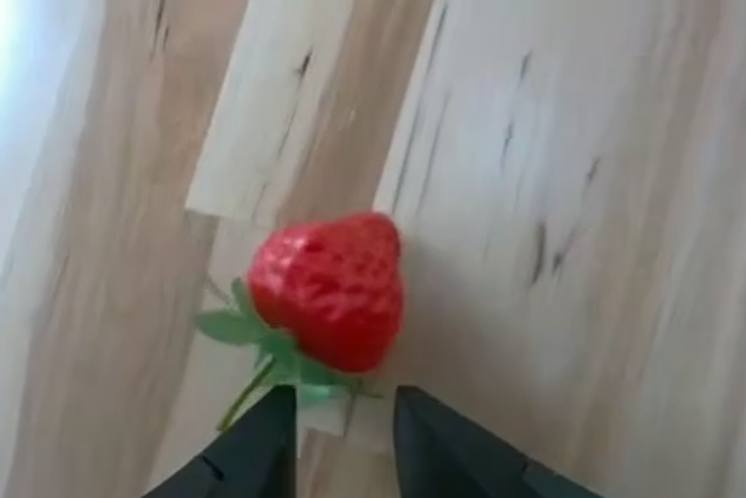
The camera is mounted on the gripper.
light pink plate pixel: not visible
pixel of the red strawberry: (328,290)
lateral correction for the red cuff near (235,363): not visible
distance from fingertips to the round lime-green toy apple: not visible
